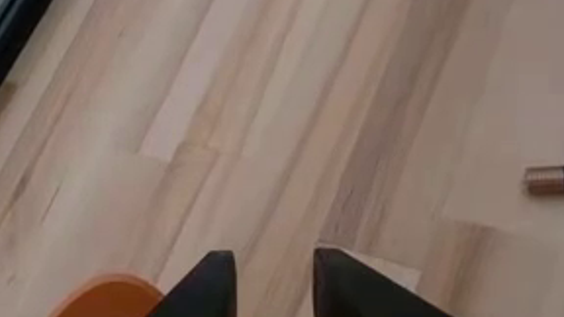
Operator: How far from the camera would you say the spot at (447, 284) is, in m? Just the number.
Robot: 0.256
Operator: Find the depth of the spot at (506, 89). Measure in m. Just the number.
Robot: 0.288
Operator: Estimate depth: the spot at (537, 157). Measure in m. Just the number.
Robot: 0.269
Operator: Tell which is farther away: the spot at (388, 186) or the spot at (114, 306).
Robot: spot at (388, 186)
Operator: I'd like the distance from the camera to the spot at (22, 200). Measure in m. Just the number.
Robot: 0.349
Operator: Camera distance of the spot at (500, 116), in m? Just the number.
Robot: 0.283
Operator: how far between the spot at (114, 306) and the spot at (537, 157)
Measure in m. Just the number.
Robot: 0.177
